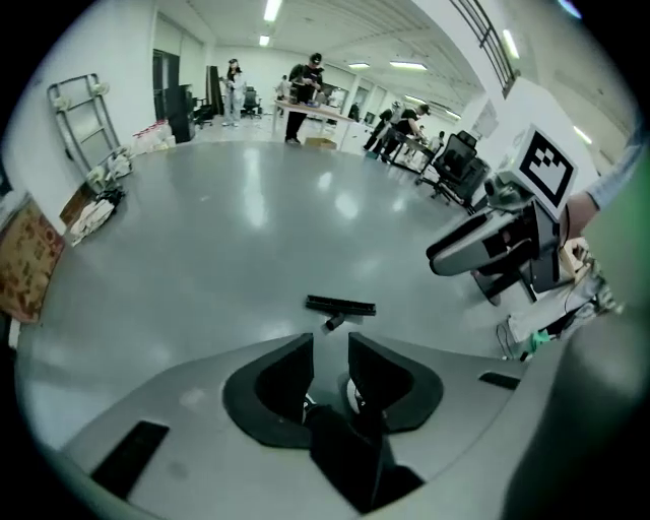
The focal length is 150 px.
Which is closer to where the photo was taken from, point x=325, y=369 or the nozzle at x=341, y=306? Point x=325, y=369
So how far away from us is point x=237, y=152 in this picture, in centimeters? About 117.9 cm
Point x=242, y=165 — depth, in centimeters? About 104.9 cm
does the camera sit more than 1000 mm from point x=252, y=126 Yes
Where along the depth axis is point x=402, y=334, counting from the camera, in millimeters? About 588 mm
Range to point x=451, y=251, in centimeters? About 13.9 cm
